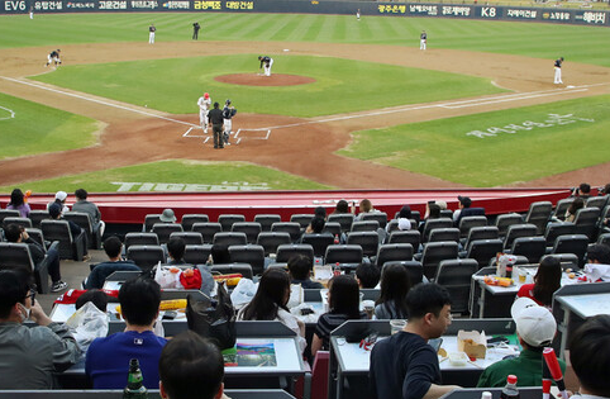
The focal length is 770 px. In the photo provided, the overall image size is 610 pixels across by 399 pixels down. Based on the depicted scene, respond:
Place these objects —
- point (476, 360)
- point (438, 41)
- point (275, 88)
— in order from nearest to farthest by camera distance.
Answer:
point (476, 360) → point (275, 88) → point (438, 41)

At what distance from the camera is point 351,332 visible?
24.1 feet

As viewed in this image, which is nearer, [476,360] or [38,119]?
[476,360]

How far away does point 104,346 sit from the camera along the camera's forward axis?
238 inches

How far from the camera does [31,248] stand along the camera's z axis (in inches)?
481

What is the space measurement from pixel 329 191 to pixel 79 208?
6.85 m

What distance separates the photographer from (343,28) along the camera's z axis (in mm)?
60976

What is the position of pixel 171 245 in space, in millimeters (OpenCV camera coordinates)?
(-1876, 641, 10736)

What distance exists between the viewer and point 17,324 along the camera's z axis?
20.1ft

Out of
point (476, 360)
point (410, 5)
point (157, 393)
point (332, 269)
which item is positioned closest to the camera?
point (157, 393)

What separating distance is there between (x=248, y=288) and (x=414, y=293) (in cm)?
387

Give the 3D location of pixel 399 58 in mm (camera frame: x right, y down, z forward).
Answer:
(5466, -8147, 44933)

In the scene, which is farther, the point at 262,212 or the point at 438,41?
the point at 438,41

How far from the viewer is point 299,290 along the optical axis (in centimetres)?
897

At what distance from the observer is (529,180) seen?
21.8 metres

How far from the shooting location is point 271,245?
13475 mm

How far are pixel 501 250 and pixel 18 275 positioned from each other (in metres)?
8.68

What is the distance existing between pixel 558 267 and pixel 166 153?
1684 centimetres

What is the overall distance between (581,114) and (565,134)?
4.07m

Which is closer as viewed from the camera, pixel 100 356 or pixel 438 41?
pixel 100 356

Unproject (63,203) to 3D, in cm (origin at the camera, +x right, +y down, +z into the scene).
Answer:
(-506, 8, 1602)

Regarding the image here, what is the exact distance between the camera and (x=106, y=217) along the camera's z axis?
16.6 metres

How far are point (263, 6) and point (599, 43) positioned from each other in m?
32.2
